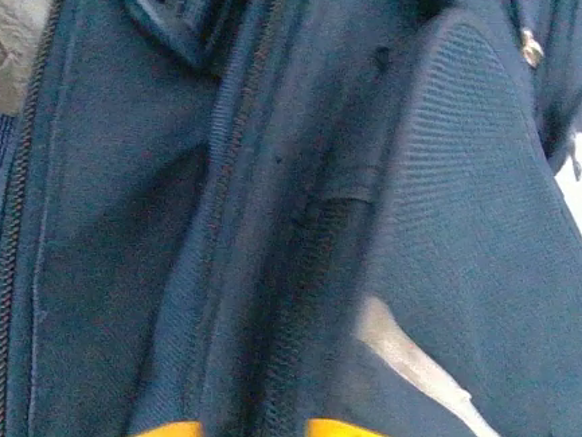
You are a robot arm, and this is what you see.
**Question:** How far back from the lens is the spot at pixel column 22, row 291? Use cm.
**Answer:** Roughly 12 cm.

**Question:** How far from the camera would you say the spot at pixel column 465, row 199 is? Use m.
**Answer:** Roughly 0.18 m.

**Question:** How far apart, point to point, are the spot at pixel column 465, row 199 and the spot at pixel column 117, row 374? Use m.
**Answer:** Roughly 0.12 m.

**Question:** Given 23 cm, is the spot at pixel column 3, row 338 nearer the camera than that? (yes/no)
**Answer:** Yes.

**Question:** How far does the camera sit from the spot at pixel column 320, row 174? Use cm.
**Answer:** Roughly 14 cm.

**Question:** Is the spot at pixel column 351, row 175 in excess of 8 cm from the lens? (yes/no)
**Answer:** Yes.

